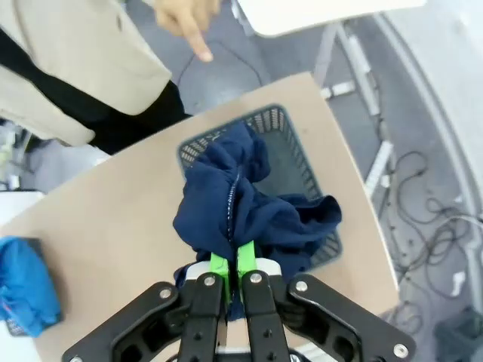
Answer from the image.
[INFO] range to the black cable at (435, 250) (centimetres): 130.9
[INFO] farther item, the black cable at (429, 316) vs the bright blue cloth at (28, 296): black cable
